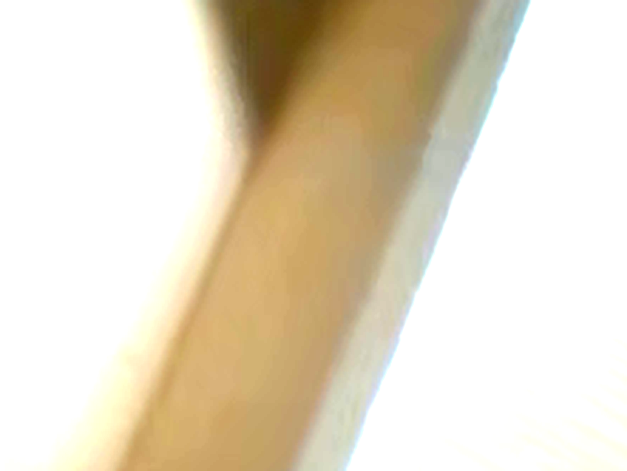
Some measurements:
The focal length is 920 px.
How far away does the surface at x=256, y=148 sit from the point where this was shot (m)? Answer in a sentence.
Seen from the camera, the surface at x=256, y=148 lies at a depth of 0.185m.

